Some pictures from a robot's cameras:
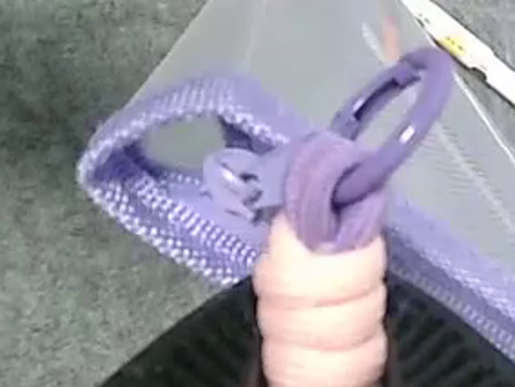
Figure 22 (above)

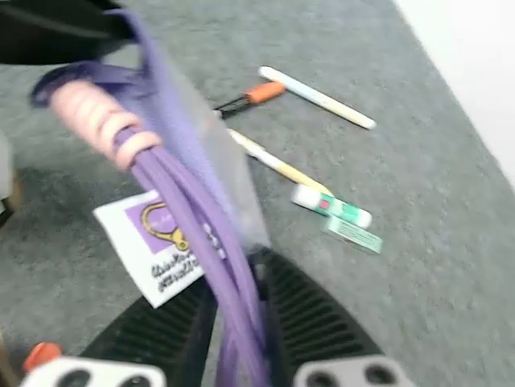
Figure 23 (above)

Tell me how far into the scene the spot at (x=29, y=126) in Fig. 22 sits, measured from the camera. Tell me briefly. 0.300 meters.
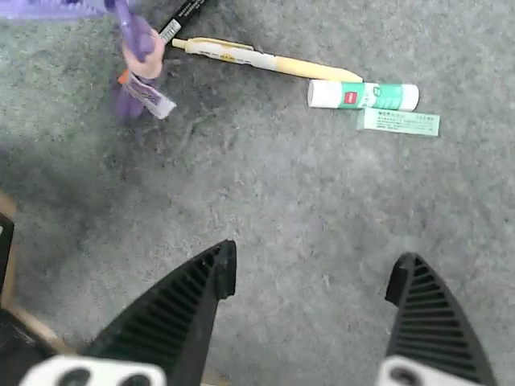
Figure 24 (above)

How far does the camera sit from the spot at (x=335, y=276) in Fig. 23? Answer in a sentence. That's 0.351 meters.
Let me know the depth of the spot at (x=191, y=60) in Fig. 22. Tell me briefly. Roughly 0.311 meters.
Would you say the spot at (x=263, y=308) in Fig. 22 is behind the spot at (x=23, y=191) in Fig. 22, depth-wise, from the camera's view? Nope
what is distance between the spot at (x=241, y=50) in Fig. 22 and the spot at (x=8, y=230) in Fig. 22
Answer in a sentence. I get 0.103 meters.
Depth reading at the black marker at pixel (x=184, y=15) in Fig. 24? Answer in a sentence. The camera is 0.265 meters from the black marker at pixel (x=184, y=15) in Fig. 24.
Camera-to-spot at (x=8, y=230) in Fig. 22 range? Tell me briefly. Maybe 0.294 meters.
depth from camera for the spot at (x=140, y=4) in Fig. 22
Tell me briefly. About 0.312 meters from the camera.
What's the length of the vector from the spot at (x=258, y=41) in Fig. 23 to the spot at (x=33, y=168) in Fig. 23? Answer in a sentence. I get 0.255 meters.
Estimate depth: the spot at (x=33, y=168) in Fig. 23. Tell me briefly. 0.288 meters or so.
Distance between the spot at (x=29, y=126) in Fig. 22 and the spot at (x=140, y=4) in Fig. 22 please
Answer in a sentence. The distance is about 0.059 meters.
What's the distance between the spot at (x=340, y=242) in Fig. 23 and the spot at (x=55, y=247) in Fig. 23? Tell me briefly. Roughly 0.251 meters.
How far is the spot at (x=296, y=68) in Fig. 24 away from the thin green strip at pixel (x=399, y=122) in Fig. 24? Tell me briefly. Somewhere around 0.088 meters.
